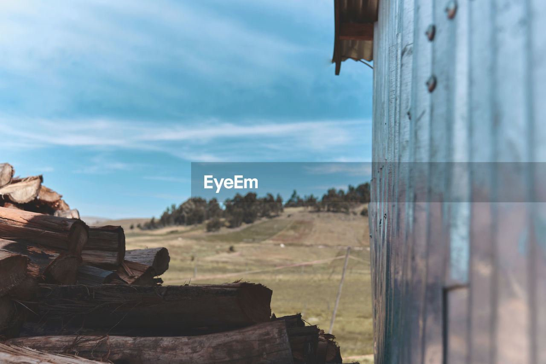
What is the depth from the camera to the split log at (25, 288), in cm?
315.6
